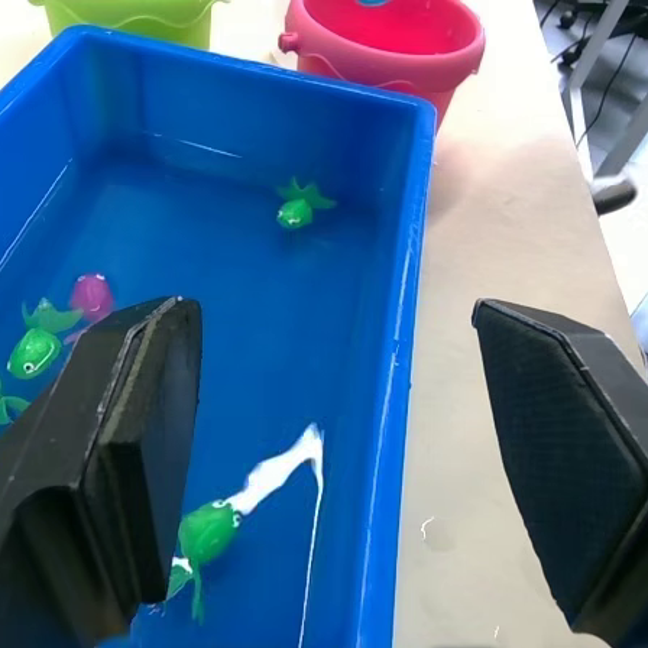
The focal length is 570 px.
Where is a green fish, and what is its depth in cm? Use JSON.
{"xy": [295, 213], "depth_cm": 28.1}
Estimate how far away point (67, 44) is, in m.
0.249
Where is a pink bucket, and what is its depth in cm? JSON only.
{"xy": [411, 61], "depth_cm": 27.5}
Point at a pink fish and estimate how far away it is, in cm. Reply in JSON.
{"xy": [93, 300], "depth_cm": 23.4}
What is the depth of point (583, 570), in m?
0.064
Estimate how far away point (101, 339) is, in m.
0.070
